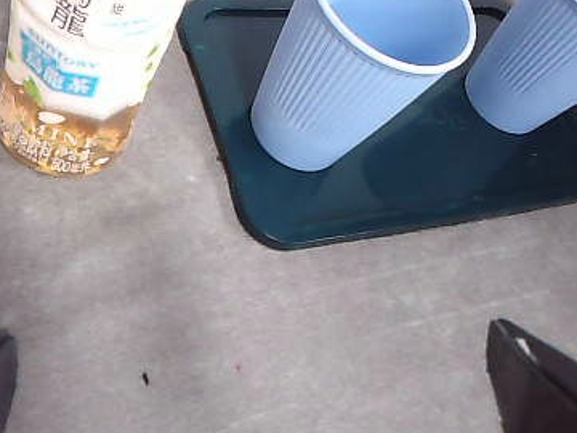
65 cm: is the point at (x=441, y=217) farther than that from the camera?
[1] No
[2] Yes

1

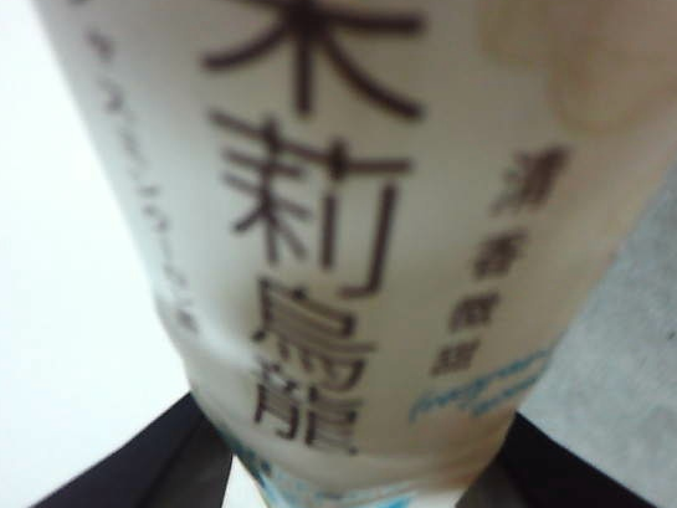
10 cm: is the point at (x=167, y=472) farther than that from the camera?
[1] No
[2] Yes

1

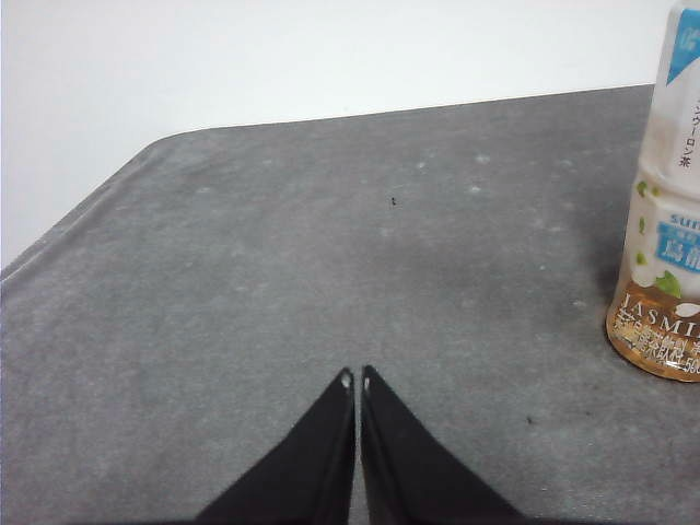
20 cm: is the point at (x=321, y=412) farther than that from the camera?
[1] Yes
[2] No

2

